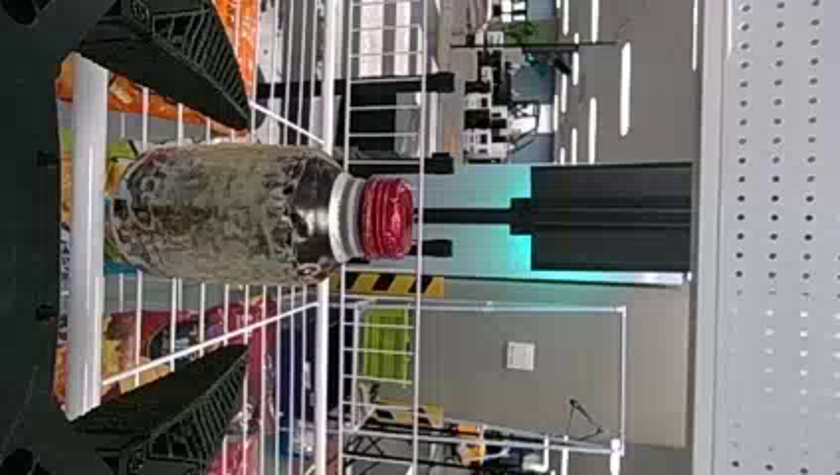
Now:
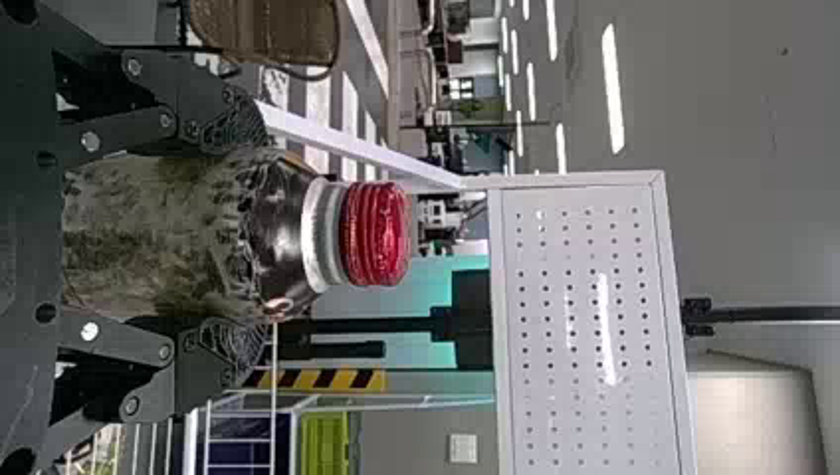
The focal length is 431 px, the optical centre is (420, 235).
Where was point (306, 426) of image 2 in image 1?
[368, 322]
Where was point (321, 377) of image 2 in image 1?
[380, 280]
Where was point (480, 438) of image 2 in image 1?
[537, 347]
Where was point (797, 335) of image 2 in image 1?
out of view
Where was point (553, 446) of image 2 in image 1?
[768, 255]
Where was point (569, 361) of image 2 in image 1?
[800, 153]
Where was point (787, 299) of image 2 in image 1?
out of view
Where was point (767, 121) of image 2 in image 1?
out of view
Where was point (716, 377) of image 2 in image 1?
hidden
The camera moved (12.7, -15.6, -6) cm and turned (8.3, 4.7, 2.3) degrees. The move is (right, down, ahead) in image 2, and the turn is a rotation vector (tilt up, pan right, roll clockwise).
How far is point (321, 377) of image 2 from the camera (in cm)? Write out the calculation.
Match in image 1: (380, 280)
Lens distortion: small
Without the rotation = (380, 280) rotated by (-8.3, -4.7, -2.3) degrees = (346, 348)
Parallax in y = 348 - 377 = -29 px
Pixels from centre = 348 - 235 = 113 px
Depth = (focal length * move down - pixels from centre * move ahead) / parallax = (431 * (-15.6) - 113 * (-6)) / (-29) = (-6723.6 - (-678)) / (-29) = -6045.6 / (-29) = 208.5 cm
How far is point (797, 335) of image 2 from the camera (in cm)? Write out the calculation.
Match in image 1: out of view, so can't triangulate
Estimated depth ≈ 195.8 cm
